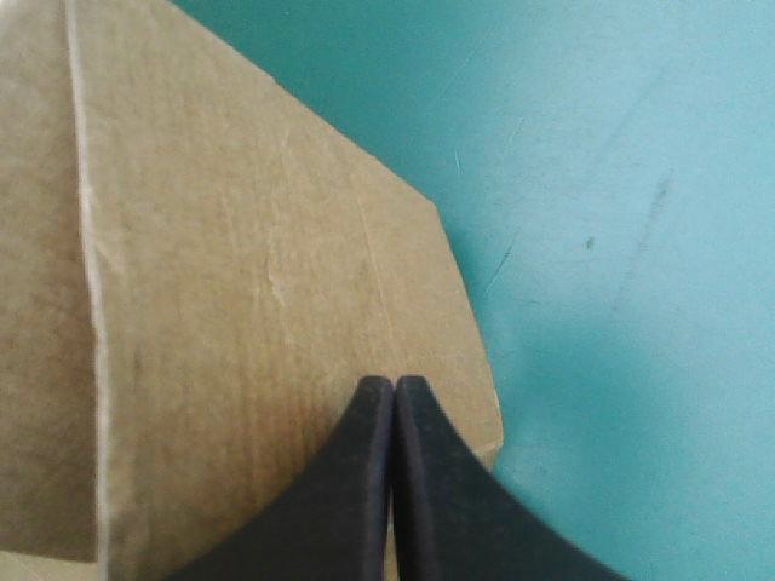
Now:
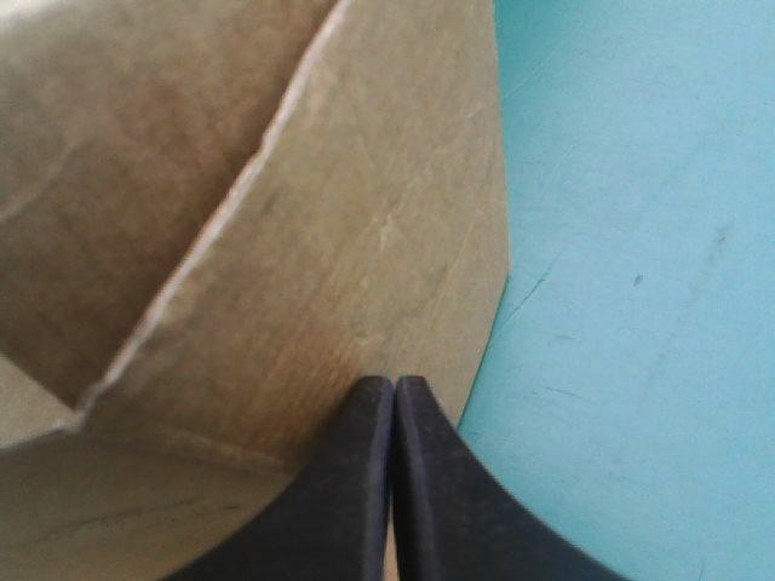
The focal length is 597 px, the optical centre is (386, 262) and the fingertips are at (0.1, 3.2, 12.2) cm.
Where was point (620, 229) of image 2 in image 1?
[571, 196]
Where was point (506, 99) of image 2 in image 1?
[459, 74]
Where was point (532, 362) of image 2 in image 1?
[507, 326]
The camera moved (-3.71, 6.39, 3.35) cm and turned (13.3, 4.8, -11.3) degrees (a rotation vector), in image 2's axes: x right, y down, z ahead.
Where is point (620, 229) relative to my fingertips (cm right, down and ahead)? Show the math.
In image 1: (571, 196)
Lens distortion: small
Corrected for the turn = (571, 196) rotated by (-13.3, -4.8, 11.3) degrees = (514, 367)
Parallax in y = 367 − 229 = 138 px
Pixels from centre = 367 − 262 = 105 px
Depth = (focal length × move down − pixels from centre × move ahead) / parallax = (597 × 6.39 − 105 × 3.35) / 138 = (3814.83 − 351.75) / 138 = 3463.08 / 138 = 25.1 cm
Right of the camera = (x − centre x) × depth / focal length = (620 − 386) × 25.1 / 597 = 9.8 cm
Down from the camera = (y − centre y) × depth / focal length = (229 − 262) × 25.1 / 597 = -1.4 cm
Offset = (right, down, depth) − fingertips = (9.8, -1.4, 25.1) − (0.1, 3.2, 12.2) = (9.7, -4.6, 12.9) cm
Is that point where the fingertips would close? no
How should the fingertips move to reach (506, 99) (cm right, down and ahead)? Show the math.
In image 1: (459, 74)
Lens distortion: small
Corrected for the turn = (459, 74) rotated by (-13.3, -4.8, 11.3) degrees = (427, 231)
Parallax in y = 231 − 99 = 132 px
Pixels from centre = 231 − 262 = -31 px
Depth = (focal length × move down − pixels from centre × move ahead) / parallax = (597 × 6.39 − (-31) × 3.35) / 132 = (3814.83 − (-103.85)) / 132 = 3918.68 / 132 = 29.7 cm
Right of the camera = (x − centre x) × depth / focal length = (506 − 386) × 29.7 / 597 = 6.0 cm
Down from the camera = (y − centre y) × depth / focal length = (99 − 262) × 29.7 / 597 = -8.1 cm
Offset = (right, down, depth) − fingertips = (6.0, -8.1, 29.7) − (0.1, 3.2, 12.2) = (5.9, -11.3, 17.5) cm
Is that point where the fingertips would close? no
